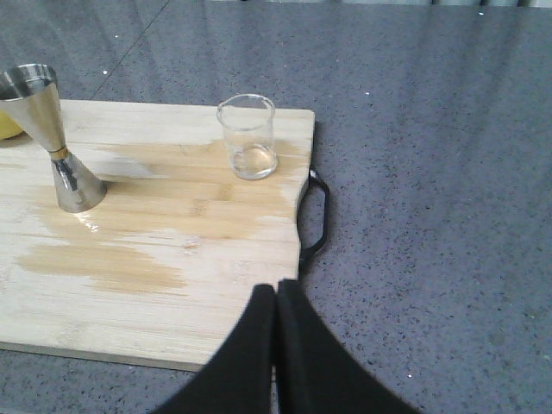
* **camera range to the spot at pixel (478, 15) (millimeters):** 616
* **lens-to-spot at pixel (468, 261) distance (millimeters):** 330
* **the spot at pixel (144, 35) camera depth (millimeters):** 616
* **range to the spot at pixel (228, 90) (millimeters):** 514
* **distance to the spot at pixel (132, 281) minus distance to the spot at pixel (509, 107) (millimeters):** -153
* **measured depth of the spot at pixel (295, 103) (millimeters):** 490
